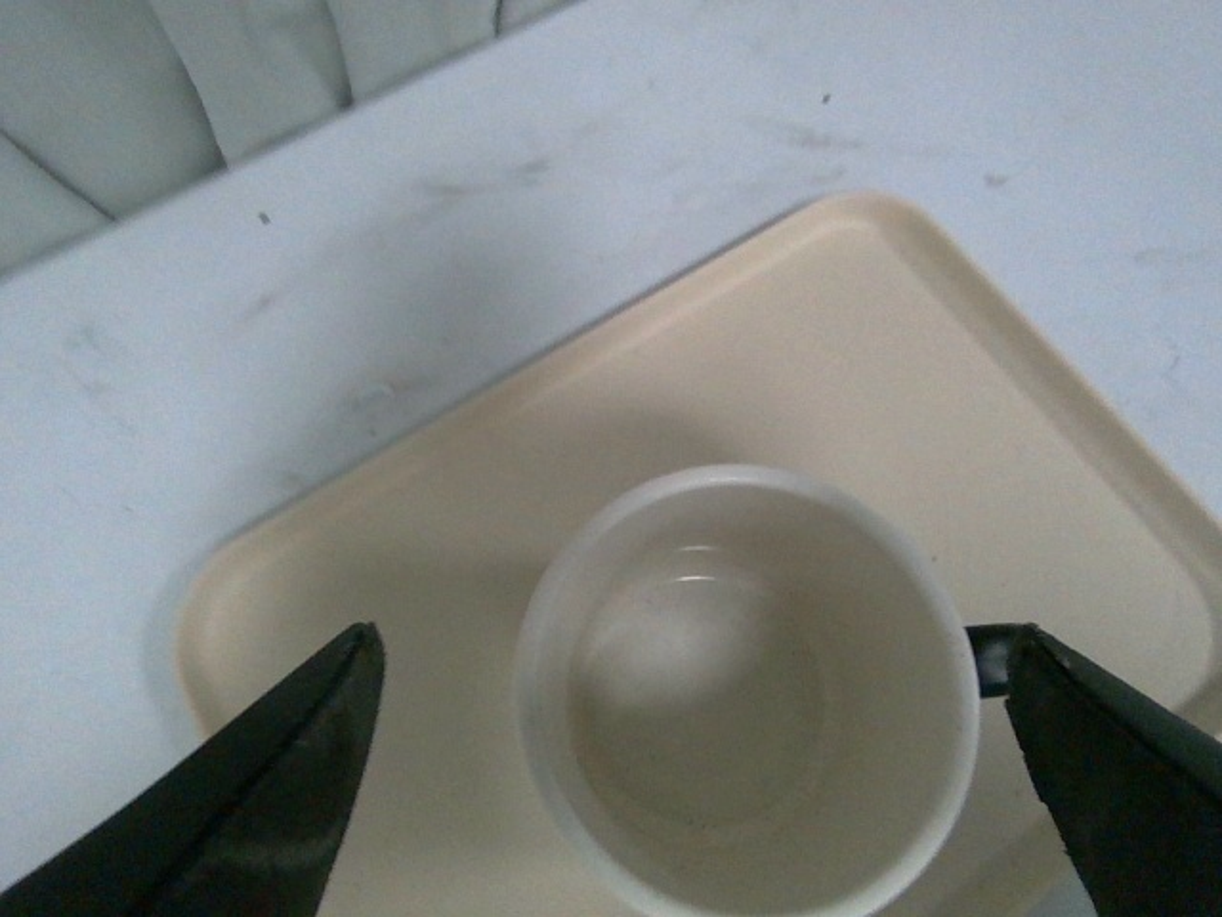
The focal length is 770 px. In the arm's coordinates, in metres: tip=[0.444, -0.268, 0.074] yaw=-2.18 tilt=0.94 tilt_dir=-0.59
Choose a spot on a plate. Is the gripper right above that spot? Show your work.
Plate: at (841, 363)
Spot straight below the gripper: (641, 729)
Error right in the picture: about 0.073 m
Error up in the picture: about 0.126 m
Picture right, in the arm's axes = (cos(yaw), sin(yaw)) = (cos(-2.18), sin(-2.18)) = (-0.572, -0.820)
Picture up, in the arm's axes = (-sin(yaw), cos(yaw)) = (0.820, -0.572)
Move = error right * picture right + error up * picture up = 0.073 * (-0.572, -0.820) + 0.126 * (0.820, -0.572) = (0.062, -0.132) m
New position = tip + move = (0.444, -0.268) + (0.062, -0.132) = (0.506, -0.400) m
Length of the move = sqrt(0.062^2 + (-0.132)^2) = 0.146 m
Lined up (within 0.02 m)? 0.146 >= 0.02, so no
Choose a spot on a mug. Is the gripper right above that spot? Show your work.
Mug: at (745, 688)
Spot straight below the gripper: (641, 729)
Error right in the picture: about 0.033 m
Error up in the picture: about 0.012 m
Picture right, in the arm's axes = (cos(yaw), sin(yaw)) = (cos(-2.18), sin(-2.18)) = (-0.572, -0.820)
Picture up, in the arm's axes = (-sin(yaw), cos(yaw)) = (0.820, -0.572)
Move = error right * picture right + error up * picture up = 0.033 * (-0.572, -0.820) + 0.012 * (0.820, -0.572) = (-0.009, -0.034) m
New position = tip + move = (0.444, -0.268) + (-0.009, -0.034) = (0.435, -0.302) m
Length of the move = sqrt((-0.009)^2 + (-0.034)^2) = 0.035 m
Lined up (within 0.02 m)? 0.035 >= 0.02, so no
